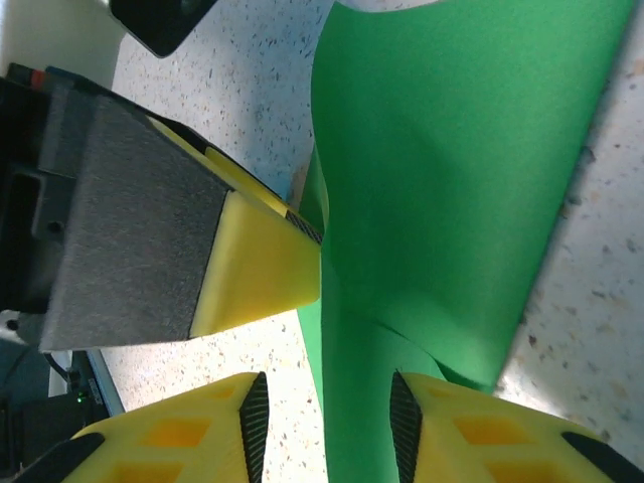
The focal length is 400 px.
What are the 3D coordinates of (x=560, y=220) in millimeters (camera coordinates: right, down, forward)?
(57, -6, 93)

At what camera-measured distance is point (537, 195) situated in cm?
9.7

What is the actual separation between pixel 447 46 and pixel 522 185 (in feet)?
0.158

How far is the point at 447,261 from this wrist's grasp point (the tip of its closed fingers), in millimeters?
50

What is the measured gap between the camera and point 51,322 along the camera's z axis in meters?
0.087

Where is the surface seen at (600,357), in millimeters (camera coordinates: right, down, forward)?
(62, 25, 87)

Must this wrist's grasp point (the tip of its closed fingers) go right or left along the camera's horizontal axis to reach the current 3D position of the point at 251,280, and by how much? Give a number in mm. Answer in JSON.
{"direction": "left", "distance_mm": 19}

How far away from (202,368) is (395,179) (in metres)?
0.174

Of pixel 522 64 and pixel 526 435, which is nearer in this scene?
pixel 526 435

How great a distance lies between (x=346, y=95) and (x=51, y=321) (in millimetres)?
114

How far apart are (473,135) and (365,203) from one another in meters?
0.042

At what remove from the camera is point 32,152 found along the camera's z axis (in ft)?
0.321

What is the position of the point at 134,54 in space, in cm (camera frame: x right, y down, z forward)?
(-16.6, -16.7, 34.2)

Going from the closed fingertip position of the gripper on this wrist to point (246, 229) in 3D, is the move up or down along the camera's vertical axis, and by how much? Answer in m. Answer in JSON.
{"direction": "up", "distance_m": 0.038}

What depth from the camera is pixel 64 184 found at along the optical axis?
0.090m

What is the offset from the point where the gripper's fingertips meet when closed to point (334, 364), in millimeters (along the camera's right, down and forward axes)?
(3, 7, 46)

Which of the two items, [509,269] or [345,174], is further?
[345,174]

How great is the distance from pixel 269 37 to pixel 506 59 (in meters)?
0.121

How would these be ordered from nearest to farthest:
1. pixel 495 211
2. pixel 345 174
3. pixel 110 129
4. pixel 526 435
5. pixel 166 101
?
pixel 526 435
pixel 110 129
pixel 495 211
pixel 345 174
pixel 166 101

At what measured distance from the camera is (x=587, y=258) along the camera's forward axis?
3.51 inches

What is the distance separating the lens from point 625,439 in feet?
0.275

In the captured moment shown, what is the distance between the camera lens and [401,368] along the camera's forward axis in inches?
4.94

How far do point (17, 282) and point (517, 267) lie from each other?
0.126 m

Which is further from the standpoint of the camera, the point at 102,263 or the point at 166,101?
the point at 166,101

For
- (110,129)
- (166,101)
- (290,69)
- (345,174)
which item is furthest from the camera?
(166,101)

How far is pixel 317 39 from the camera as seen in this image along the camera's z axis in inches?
6.29

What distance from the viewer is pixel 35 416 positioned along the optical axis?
38.2cm
